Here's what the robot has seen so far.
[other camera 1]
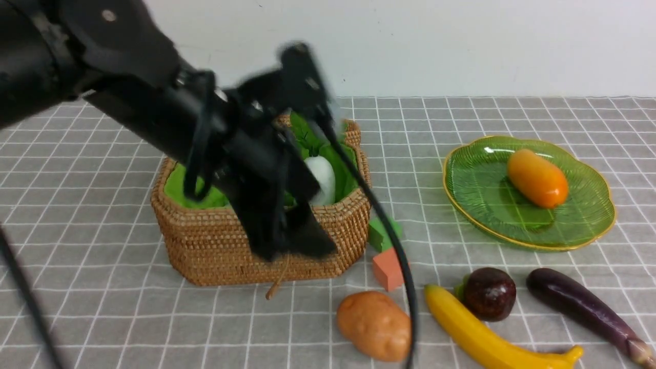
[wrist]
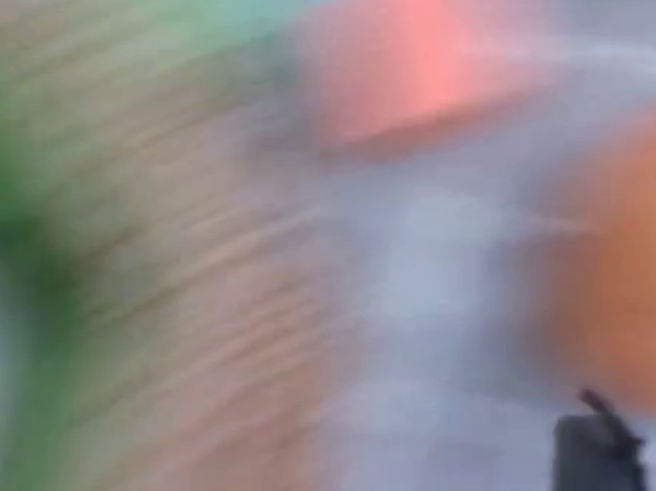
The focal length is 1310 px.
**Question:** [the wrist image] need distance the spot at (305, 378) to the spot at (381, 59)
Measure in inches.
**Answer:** 3.2

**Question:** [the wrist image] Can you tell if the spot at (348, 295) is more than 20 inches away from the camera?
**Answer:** nope

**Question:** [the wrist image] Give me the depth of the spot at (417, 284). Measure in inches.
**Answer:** 13.2

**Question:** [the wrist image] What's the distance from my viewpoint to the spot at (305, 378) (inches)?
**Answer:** 12.9

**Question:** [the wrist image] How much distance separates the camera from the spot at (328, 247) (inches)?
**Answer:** 13.4

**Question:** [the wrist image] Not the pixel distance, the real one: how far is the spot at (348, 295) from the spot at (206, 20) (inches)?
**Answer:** 3.1

